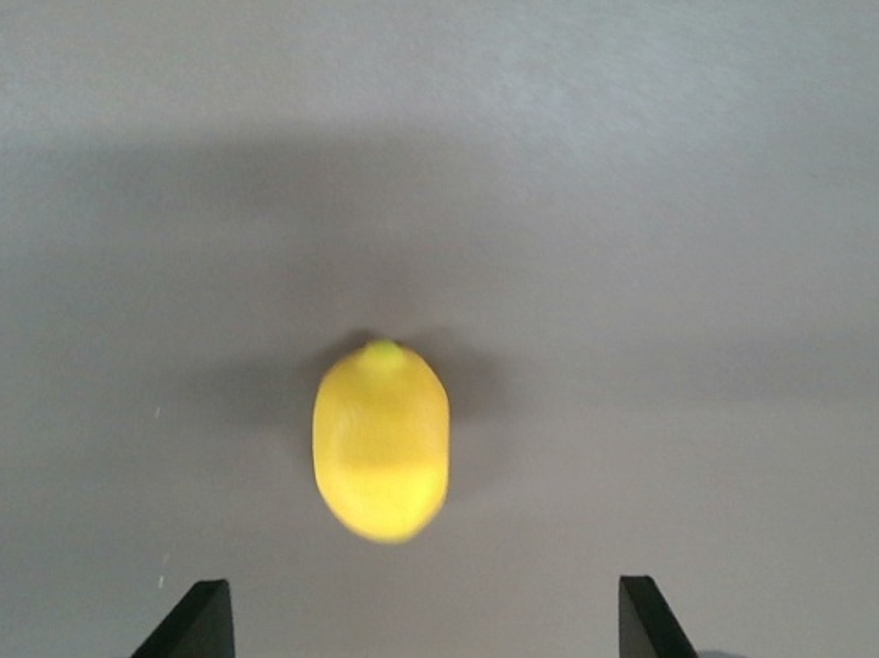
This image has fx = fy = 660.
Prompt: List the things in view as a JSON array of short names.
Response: ["lemon", "grey surface", "two dark gripper fingers"]

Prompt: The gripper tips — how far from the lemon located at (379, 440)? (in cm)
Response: 10.4 cm, roughly.

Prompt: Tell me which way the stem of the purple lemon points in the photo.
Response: The lemon is yellow, not purple, and its greenish tip points toward the top of the photo.

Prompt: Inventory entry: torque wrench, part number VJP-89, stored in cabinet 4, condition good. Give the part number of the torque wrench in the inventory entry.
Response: VJP-89

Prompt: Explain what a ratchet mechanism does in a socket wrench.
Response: It lets the handle swing back freely while turning the fastener in only one direction, so the socket need not be lifted off and repositioned.

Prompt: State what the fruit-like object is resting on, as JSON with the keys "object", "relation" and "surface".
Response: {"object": "lemon", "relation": "on", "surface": "plain grey surface"}

